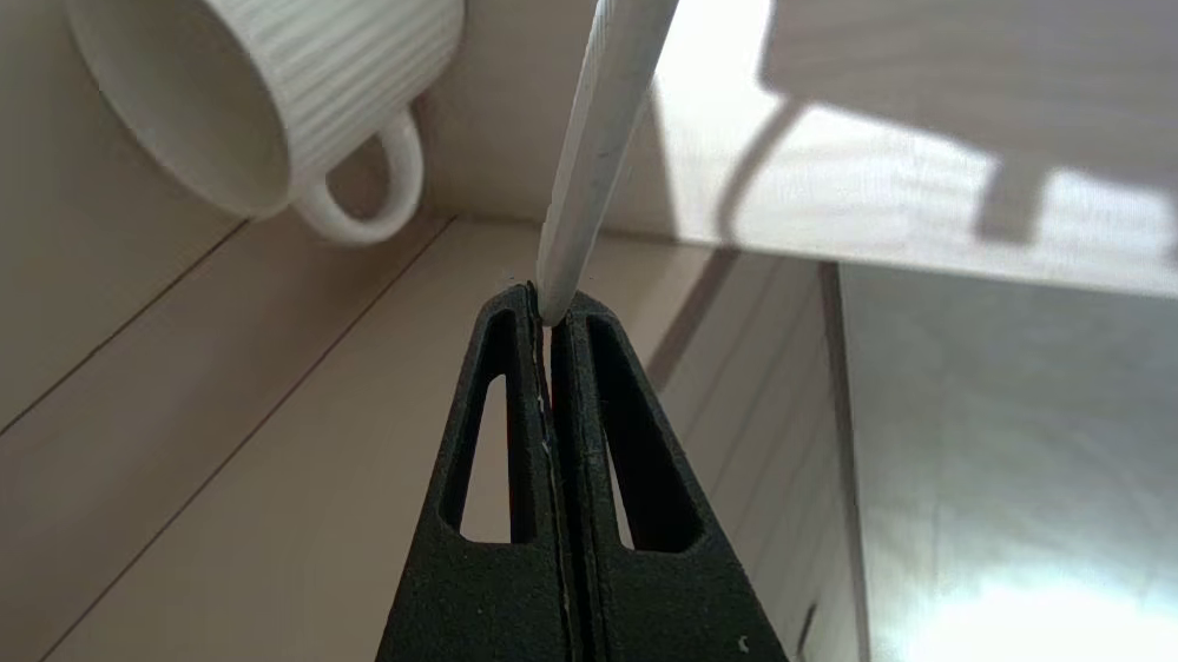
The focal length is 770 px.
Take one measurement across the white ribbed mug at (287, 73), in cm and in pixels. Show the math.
True size ≈ 11.6 cm
Endpoints: (92, 73), (439, 73)
Size in pixels = 439 − 92 = 347 px
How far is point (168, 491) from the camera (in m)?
0.273
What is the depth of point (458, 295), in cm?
31.4
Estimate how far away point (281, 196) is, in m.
0.243
